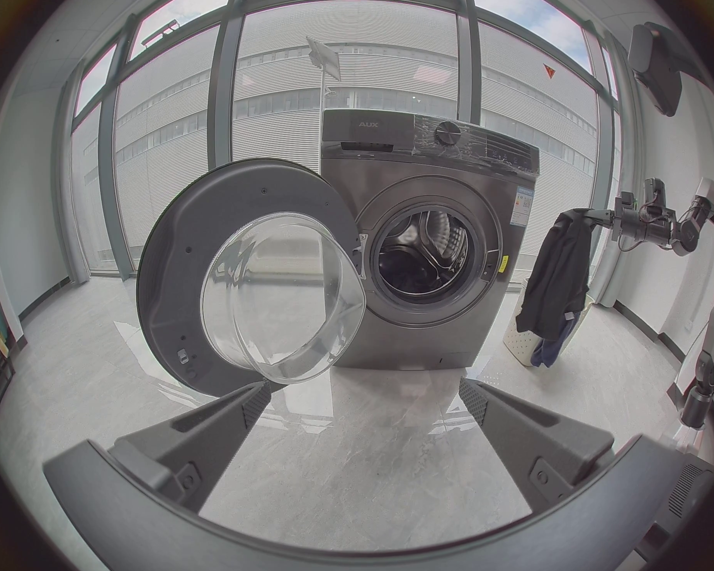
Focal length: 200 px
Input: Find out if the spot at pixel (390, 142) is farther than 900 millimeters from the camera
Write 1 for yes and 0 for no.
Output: 0
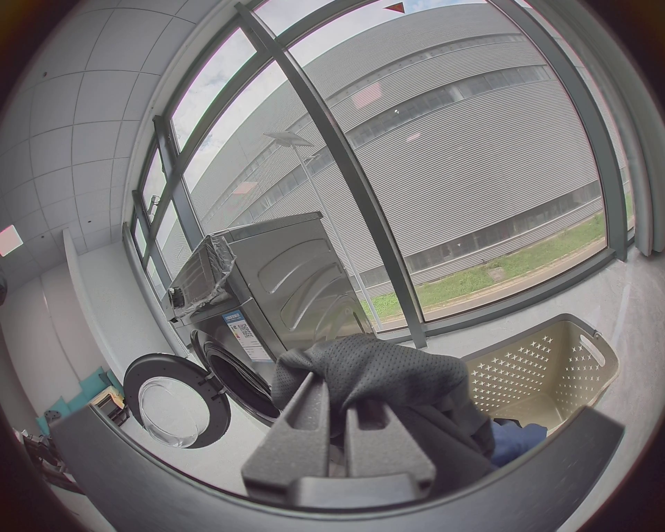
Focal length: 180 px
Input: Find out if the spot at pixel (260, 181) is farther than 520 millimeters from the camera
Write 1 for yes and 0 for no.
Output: 1
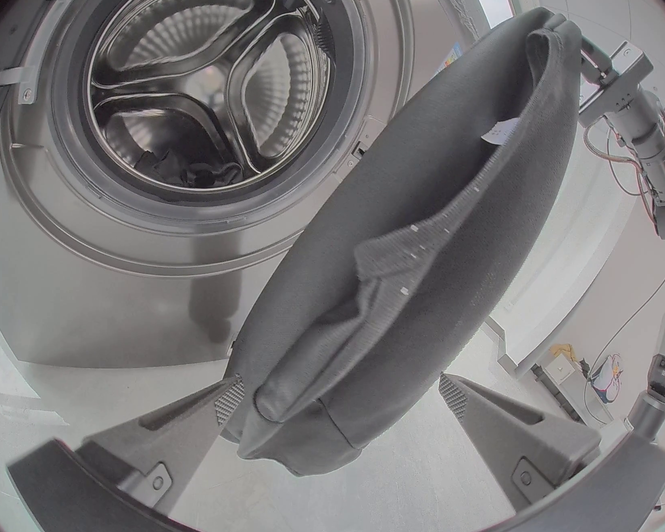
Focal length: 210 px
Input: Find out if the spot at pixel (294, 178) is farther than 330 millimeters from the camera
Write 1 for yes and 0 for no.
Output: 0
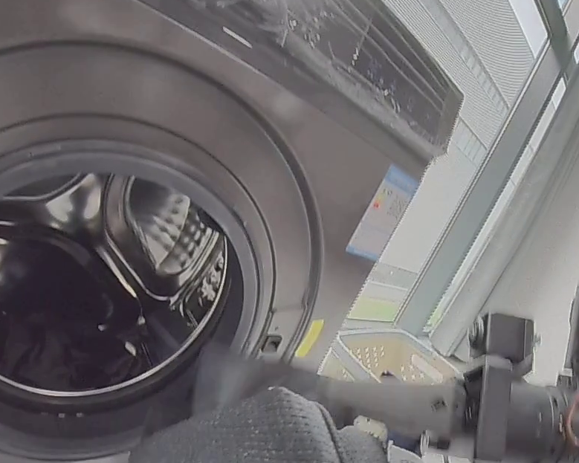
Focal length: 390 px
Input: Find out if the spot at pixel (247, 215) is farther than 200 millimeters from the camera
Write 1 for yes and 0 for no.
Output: 1
